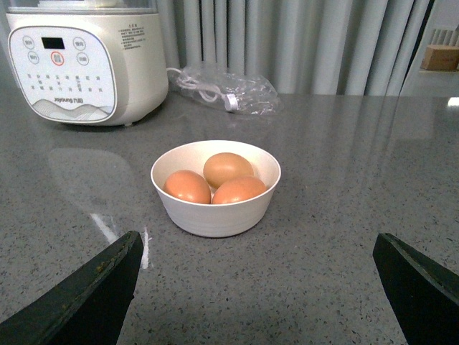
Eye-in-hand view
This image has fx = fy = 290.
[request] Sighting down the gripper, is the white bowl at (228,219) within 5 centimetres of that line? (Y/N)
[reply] N
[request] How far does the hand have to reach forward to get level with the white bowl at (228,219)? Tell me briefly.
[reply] Looks like 10.5 centimetres.
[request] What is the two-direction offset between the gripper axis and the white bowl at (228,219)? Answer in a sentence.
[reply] Move 1.0 centimetres to the left and 7.5 centimetres down.
